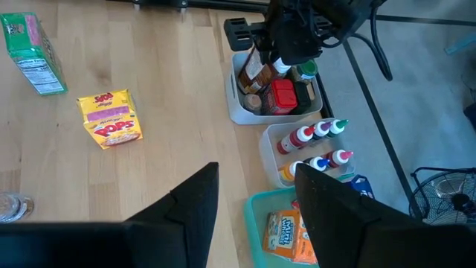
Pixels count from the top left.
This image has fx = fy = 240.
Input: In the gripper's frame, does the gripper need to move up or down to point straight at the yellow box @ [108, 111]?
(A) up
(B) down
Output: B
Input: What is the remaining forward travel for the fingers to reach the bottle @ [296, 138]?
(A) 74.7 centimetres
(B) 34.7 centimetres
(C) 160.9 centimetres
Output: B
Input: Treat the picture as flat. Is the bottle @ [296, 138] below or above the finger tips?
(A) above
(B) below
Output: A
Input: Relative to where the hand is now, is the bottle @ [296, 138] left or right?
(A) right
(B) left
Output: A
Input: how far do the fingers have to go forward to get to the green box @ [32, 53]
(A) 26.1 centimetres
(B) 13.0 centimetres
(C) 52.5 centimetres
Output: A
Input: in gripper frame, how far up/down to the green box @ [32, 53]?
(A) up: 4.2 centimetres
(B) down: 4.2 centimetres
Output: A
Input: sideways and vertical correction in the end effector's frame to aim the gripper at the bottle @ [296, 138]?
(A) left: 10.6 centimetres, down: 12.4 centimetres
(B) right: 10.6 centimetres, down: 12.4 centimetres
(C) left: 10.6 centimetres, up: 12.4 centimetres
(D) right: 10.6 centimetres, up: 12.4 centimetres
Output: B
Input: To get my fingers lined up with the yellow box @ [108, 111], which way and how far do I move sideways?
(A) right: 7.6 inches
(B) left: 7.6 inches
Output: B
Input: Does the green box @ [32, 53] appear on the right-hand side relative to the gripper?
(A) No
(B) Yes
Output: A
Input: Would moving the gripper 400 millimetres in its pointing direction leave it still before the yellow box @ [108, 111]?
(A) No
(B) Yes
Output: A
